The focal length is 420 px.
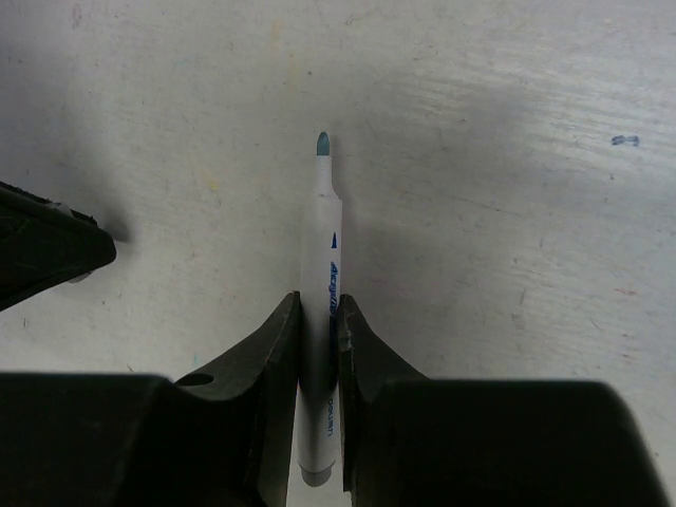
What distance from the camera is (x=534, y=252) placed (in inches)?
5.14

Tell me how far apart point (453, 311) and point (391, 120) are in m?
0.067

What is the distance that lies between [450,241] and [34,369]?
0.227m

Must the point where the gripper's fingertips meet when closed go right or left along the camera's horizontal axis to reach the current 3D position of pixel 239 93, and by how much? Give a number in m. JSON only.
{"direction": "left", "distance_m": 0.029}

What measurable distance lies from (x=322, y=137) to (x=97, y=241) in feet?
0.322

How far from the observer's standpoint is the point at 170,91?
15.4 centimetres

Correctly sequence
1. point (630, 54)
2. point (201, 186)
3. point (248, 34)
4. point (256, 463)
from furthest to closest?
point (201, 186), point (248, 34), point (630, 54), point (256, 463)

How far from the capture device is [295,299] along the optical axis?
13.9 cm

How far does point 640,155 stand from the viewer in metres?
0.115

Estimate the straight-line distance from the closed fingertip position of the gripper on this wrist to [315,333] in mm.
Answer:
20

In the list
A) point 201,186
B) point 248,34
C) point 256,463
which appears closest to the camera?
point 256,463

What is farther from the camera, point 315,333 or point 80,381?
point 315,333

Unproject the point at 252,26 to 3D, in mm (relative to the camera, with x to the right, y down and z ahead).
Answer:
(-29, -78, 138)

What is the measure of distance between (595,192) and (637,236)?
0.018 metres

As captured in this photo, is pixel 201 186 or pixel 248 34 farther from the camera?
pixel 201 186

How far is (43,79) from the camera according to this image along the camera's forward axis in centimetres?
16.9

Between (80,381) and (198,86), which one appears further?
(198,86)

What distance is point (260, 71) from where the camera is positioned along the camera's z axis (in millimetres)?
141

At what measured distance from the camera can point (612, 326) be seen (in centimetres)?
12.9

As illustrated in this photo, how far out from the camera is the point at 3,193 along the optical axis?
0.131 m

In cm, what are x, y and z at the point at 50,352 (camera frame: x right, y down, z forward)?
(-15.0, 4.8, 21.3)

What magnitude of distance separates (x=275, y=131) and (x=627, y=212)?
11.5 cm

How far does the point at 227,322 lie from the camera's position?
173 millimetres

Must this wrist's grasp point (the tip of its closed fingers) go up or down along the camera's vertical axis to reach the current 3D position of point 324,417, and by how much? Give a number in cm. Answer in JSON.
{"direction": "down", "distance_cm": 3.4}

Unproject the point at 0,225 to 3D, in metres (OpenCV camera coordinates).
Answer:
(-0.110, -0.011, 0.133)

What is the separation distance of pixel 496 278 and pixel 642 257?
41 millimetres

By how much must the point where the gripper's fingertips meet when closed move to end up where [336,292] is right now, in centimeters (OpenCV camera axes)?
(0.6, -0.6, -1.8)
